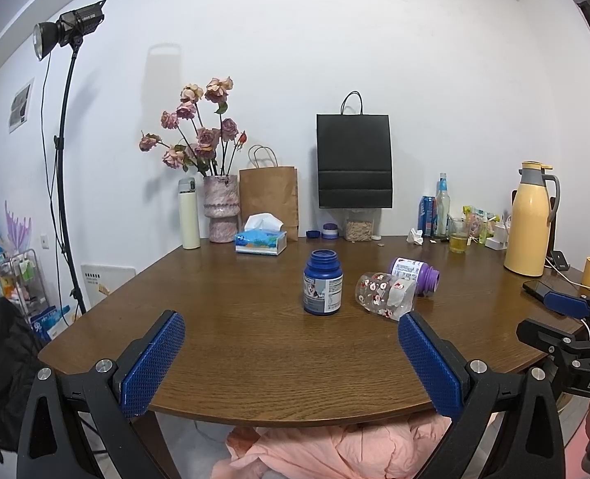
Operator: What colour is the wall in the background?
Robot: The wall in the background is white.
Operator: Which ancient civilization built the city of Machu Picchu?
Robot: The Inca civilization built Machu Picchu.
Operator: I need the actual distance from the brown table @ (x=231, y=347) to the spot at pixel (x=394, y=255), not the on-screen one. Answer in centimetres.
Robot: 56 centimeters
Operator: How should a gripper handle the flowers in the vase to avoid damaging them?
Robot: It should hold them lightly by the stems and avoid squeezing the petals.
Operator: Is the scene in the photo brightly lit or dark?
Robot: The scene is brightly lit.
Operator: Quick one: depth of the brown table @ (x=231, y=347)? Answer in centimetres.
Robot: 31 centimeters
